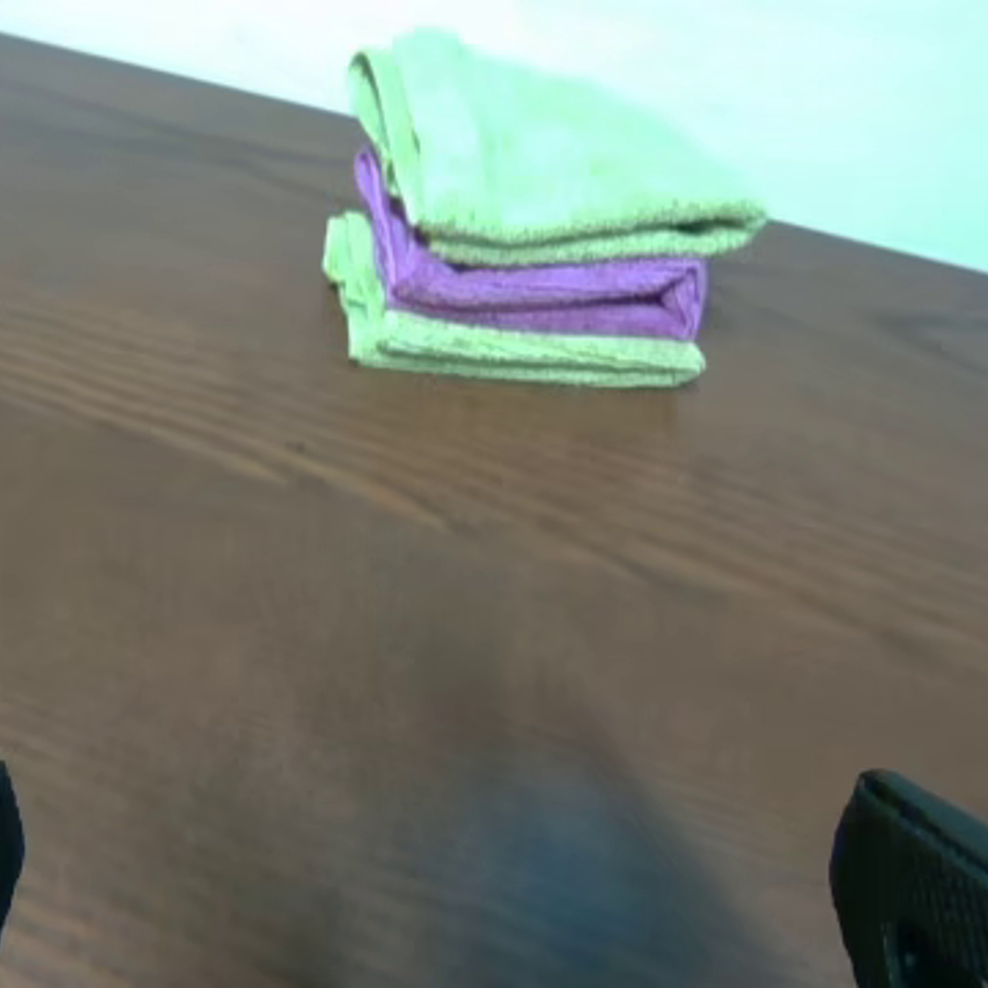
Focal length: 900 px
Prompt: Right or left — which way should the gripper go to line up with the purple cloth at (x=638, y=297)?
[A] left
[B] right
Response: [B] right

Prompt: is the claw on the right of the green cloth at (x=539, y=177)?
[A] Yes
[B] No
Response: [B] No

